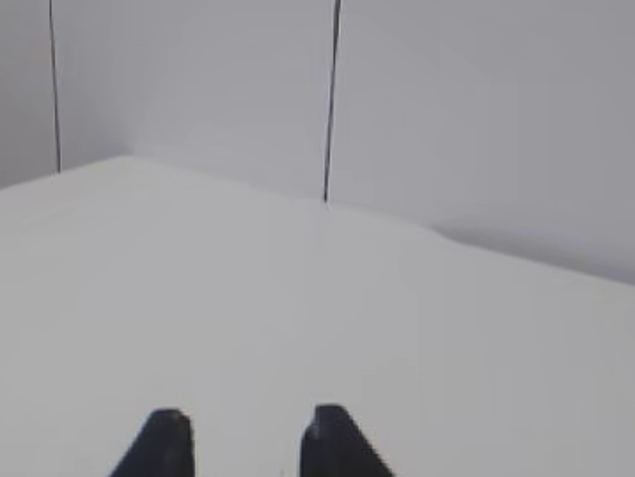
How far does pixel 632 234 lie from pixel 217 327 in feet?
1.211

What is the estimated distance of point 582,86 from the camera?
0.753 metres

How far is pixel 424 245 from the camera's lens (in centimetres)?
83.0

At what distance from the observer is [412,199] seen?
0.874m

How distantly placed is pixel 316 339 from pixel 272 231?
0.735ft

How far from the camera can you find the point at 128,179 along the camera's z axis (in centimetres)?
98.1

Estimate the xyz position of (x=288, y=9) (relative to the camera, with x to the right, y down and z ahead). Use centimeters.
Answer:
(-3.0, -23.1, 88.4)

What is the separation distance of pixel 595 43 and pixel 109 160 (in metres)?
0.574

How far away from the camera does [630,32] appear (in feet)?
2.363

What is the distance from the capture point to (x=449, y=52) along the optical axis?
80.7 centimetres

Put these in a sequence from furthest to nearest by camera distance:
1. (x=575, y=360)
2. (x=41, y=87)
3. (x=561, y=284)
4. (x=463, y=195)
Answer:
1. (x=41, y=87)
2. (x=463, y=195)
3. (x=561, y=284)
4. (x=575, y=360)

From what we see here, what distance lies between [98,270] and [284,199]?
0.265 meters

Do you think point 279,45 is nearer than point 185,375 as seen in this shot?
No

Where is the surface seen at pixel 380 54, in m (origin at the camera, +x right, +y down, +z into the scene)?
(0.060, -0.177, 0.845)

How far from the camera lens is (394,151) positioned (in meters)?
0.869

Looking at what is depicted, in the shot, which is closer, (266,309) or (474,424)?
(474,424)

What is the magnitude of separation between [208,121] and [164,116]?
6.9cm

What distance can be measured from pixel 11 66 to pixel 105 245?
19.12 inches

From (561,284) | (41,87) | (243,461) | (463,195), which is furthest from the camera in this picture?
(41,87)

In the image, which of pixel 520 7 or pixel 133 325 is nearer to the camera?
pixel 133 325

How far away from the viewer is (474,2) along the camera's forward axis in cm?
78.1

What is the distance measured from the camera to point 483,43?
78.7cm

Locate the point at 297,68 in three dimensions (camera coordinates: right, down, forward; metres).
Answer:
(-0.021, -0.175, 0.900)
